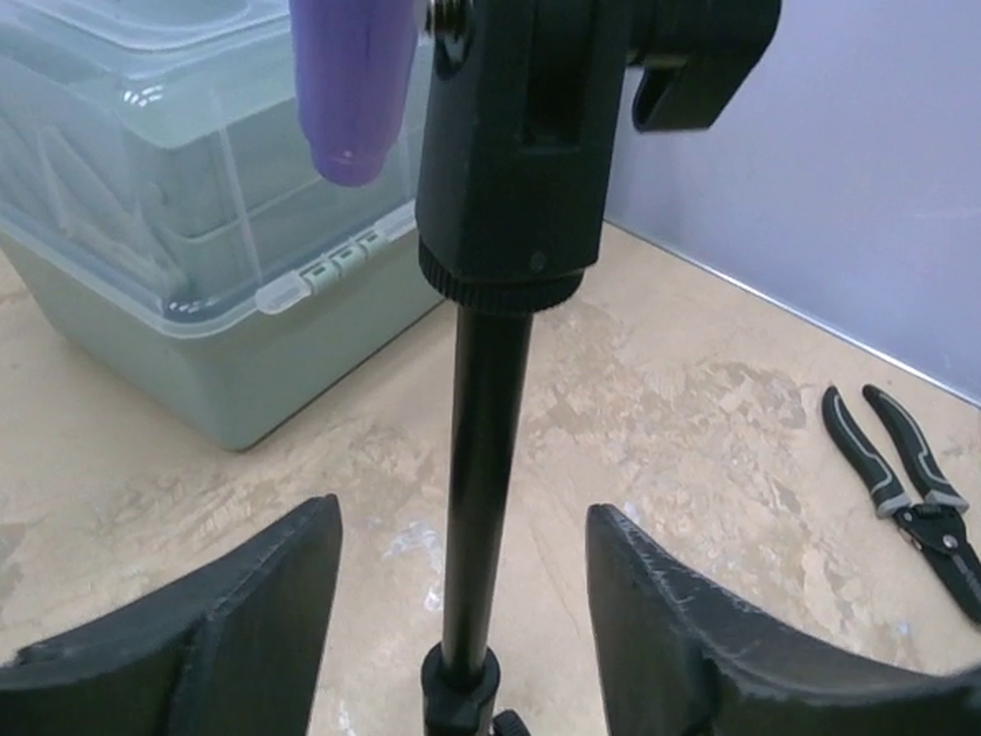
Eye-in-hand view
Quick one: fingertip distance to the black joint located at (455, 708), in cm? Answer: Roughly 5.1 cm.
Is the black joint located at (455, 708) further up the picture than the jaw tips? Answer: No.
